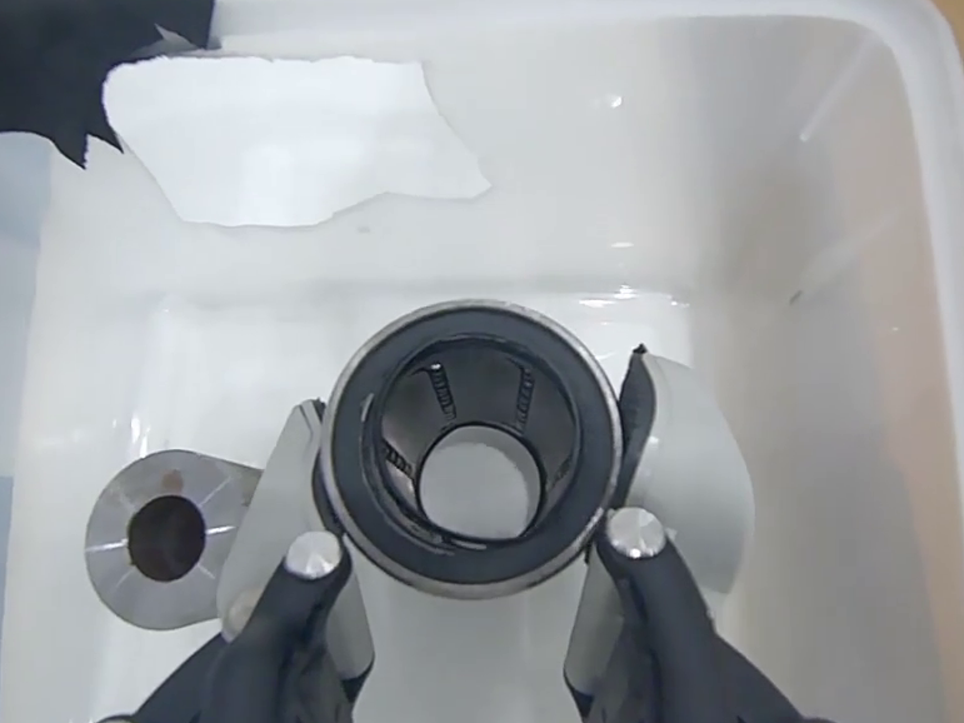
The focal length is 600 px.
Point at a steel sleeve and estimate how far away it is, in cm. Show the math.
Pixel: (159, 543)
Endpoints: (135, 624), (188, 451)
Span in pixels = sqrt((188 - 135)^2 + (624 - 451)^2) = 181 px
Actual span: about 3.7 cm
Distance from the camera = focal length * actual span / span in pixels = 600 * 3.7 / 181 = 12.3 cm
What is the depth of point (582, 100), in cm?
10.9
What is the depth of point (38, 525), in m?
0.177
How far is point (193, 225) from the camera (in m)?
0.157
